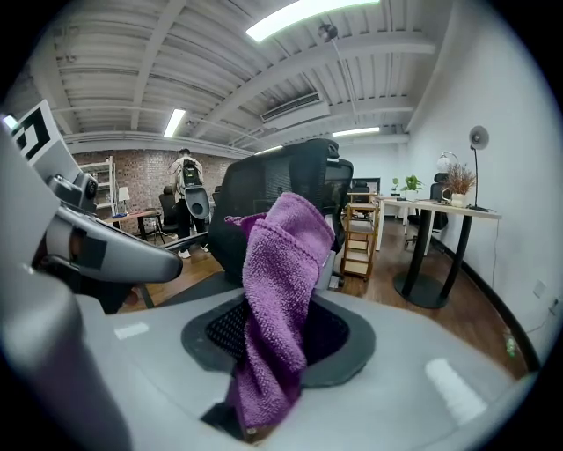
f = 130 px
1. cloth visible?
Yep.
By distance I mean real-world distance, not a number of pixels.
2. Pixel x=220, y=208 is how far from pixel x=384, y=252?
In the real scene, pixel x=384, y=252 and pixel x=220, y=208 are separated by 80.9 inches, point to point.
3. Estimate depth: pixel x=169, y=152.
Along the camera's viewing axis, pixel x=169, y=152 is 113.2 inches out.
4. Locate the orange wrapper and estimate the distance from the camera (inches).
I don't see any orange wrapper in this image.
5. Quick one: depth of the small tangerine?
I can't find the small tangerine in this picture.
